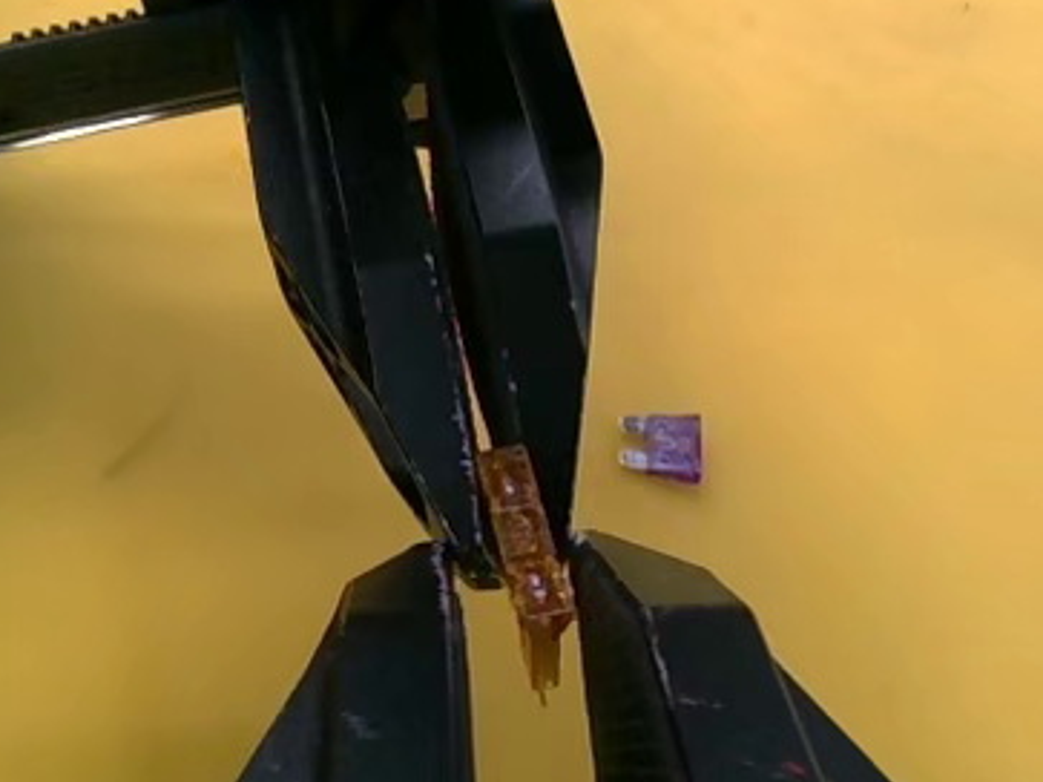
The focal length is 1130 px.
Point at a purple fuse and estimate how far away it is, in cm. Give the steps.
Pixel: (662, 455)
Opposite edges: (624, 448), (702, 448)
Apparent size = 702 - 624 = 78 px
Physical size ~ 1.7 cm
Distance from the camera = focal length * physical size / apparent size = 1130 * 1.7 / 78 = 24.6 cm
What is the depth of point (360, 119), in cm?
11.9
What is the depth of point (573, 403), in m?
0.103
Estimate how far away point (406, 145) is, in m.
0.117
